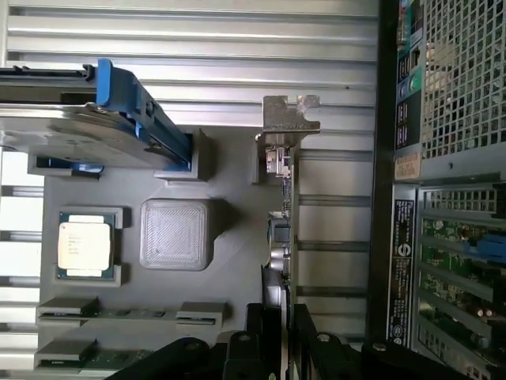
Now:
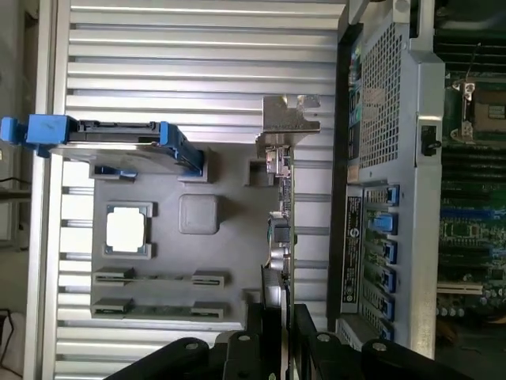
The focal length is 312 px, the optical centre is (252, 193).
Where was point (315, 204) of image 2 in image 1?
[348, 210]
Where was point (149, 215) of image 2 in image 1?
[118, 226]
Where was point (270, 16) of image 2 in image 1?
out of view
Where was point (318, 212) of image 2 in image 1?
[353, 221]
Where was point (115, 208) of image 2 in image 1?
[71, 216]
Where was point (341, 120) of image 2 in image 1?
[385, 95]
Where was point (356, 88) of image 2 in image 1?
[411, 45]
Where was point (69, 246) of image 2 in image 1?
[12, 267]
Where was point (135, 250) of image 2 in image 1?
[99, 274]
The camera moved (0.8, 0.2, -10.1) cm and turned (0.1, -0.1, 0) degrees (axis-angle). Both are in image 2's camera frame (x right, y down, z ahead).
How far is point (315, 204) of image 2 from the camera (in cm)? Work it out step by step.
Match in image 1: (348, 210)
Lens distortion: small
Without the rotation = (348, 210) rotated by (-0.1, 0.1, 0) degrees = (349, 211)
Disparity in x = 349 - 315 = 34 px
Pixels from centre = 349 - 252 = 97 px
Depth = (focal length × move right - pixels from centre × move ahead) / disparity = (312 × 0.8 - 97 × (-10.1)) / 34 = (249.6 - (-979.7)) / 34 = 1229.3 / 34 = 36.2 cm
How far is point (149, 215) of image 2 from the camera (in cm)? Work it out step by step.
Match in image 1: (118, 226)
Lens distortion: small
Without the rotation = (118, 226) rotated by (-0.1, 0.1, 0) degrees = (119, 227)
Disparity in x = 119 - 149 = -30 px
Pixels from centre = 119 - 252 = -133 px
Depth = (focal length × move right - pixels from centre × move ahead) / disparity = (312 × 0.8 - (-133) × (-10.1)) / (-30) = (249.6 - 1343.3) / (-30) = -1093.7 / (-30) = 36.5 cm
